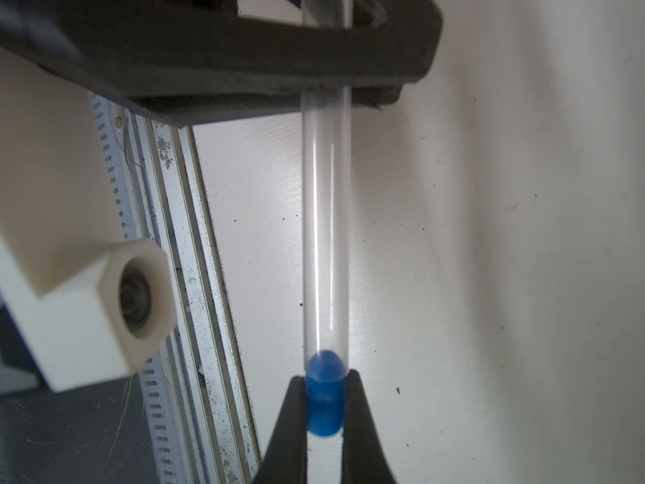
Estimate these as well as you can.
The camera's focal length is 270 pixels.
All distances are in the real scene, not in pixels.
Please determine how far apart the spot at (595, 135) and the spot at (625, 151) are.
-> 1.5 cm.
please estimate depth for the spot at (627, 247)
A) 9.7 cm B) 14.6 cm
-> B
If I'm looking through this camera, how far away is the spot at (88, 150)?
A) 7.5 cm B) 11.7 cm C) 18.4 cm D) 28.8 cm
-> A
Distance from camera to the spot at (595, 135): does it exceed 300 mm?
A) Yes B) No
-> B
